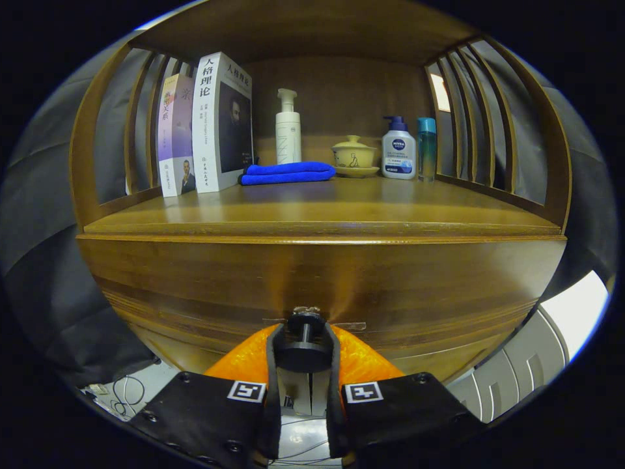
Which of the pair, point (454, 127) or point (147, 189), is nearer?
point (147, 189)

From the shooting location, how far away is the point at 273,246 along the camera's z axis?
0.120 meters

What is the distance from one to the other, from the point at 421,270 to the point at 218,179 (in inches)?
10.02

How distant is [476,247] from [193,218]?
198 millimetres

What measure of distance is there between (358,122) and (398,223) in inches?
14.94

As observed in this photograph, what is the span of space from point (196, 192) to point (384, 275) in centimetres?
27.5

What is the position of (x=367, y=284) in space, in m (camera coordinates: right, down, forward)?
(0.034, 0.035, 0.125)

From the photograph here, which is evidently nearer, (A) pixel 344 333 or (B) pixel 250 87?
(A) pixel 344 333

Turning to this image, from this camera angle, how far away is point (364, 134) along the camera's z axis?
0.396m

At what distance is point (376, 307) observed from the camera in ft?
0.429

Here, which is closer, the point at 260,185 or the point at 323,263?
the point at 323,263

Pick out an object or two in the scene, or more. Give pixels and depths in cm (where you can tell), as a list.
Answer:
- folded blue cloth (288,172): 28.9 cm
- countertop (317,208): 15.1 cm
- lidded ceramic bowl (354,156): 31.2 cm
- dark round knob (304,339)
- teal bottle (426,146): 30.1 cm
- white-and-blue pump bottle (398,150): 32.1 cm

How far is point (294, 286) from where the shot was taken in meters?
0.128

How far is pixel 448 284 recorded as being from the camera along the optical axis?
0.397 ft

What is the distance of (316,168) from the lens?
0.290 metres

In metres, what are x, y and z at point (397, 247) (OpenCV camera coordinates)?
(0.048, 0.008, 0.115)

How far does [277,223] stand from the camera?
123 mm

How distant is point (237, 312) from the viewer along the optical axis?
14.0 centimetres
